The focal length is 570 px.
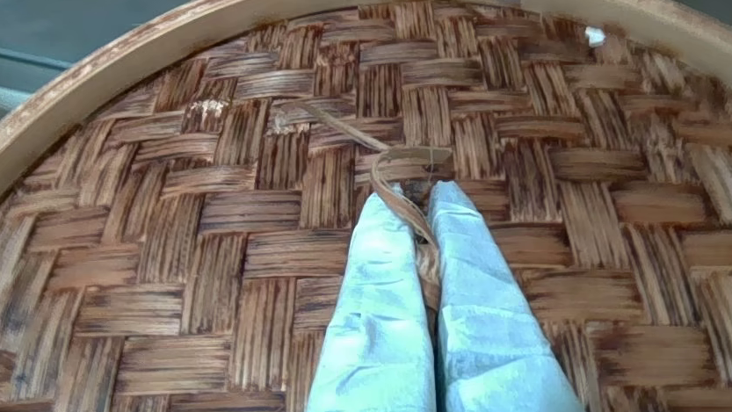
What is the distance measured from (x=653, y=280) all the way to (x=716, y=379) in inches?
1.03

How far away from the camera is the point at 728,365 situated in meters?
0.13

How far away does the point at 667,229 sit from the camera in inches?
5.84

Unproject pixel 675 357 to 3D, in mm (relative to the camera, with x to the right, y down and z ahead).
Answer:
(72, 35, 130)

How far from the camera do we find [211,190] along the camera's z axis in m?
0.16

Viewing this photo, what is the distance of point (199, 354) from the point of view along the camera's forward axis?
13.5cm

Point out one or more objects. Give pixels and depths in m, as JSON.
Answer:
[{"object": "weave", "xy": [170, 321], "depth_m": 0.140}]

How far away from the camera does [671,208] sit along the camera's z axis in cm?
15.2

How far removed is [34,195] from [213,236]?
0.06 metres

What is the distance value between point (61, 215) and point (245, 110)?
0.202 ft

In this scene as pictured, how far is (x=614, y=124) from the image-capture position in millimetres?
172

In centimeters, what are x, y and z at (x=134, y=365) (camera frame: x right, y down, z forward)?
(-5.5, 3.8, 13.3)

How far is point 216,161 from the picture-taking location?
0.553 ft

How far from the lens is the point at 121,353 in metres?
0.14
